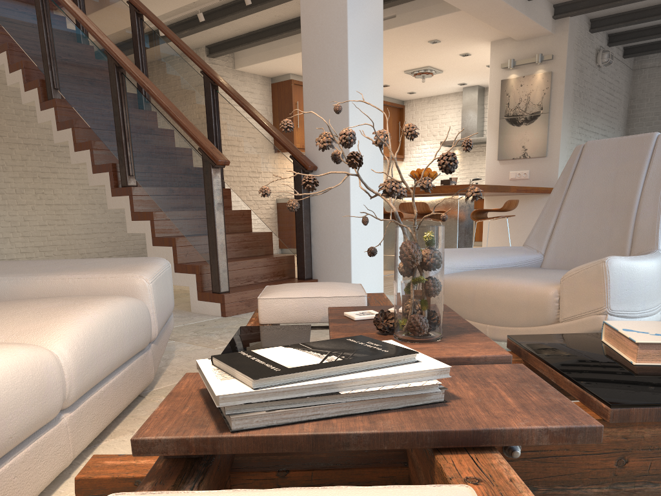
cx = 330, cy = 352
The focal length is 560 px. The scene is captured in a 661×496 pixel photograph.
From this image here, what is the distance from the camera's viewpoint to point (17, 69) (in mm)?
5060

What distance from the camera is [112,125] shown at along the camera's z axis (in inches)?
173

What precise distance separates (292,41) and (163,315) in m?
6.79

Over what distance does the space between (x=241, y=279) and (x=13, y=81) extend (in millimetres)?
3047

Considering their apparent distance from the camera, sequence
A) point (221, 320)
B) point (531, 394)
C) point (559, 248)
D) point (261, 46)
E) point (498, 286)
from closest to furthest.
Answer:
point (531, 394)
point (498, 286)
point (559, 248)
point (221, 320)
point (261, 46)

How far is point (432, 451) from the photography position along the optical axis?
2.80 ft

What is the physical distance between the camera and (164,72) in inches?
206

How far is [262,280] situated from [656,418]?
3.70 metres

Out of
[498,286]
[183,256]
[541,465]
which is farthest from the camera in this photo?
[183,256]

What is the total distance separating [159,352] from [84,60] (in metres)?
3.33

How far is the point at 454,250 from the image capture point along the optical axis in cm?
269

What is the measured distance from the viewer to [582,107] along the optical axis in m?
7.59

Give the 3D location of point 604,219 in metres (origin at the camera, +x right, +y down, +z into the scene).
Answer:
(1.23, -0.60, 2.52)

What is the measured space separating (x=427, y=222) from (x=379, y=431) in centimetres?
569

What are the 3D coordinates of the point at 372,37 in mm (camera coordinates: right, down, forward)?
(311, -2357, 4202)

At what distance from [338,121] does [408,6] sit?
11.4 ft

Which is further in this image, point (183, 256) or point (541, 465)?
point (183, 256)

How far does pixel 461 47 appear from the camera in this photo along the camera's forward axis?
765 cm

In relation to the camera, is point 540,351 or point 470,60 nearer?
point 540,351

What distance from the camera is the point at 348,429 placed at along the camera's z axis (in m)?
0.84

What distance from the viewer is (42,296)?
2192 millimetres

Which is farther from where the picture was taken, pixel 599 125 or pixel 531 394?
pixel 599 125

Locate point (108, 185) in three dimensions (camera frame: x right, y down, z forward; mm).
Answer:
(-1785, -1347, 4516)
